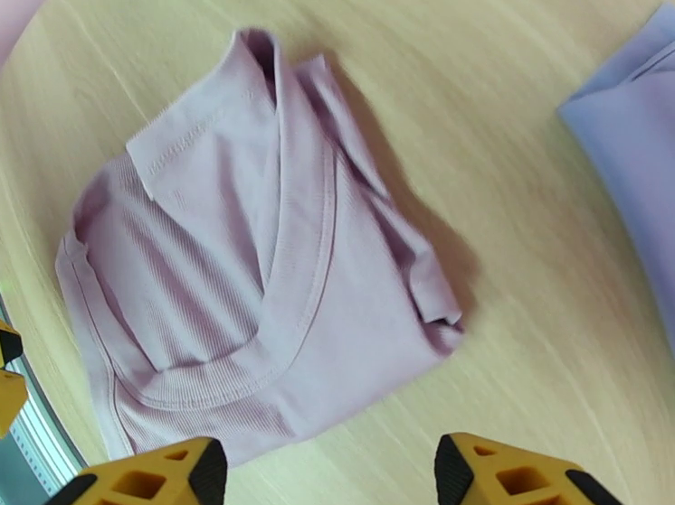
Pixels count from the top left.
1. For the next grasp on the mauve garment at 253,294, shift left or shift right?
left
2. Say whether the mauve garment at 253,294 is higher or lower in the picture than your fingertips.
higher
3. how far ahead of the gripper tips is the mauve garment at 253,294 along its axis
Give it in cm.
~10.8 cm
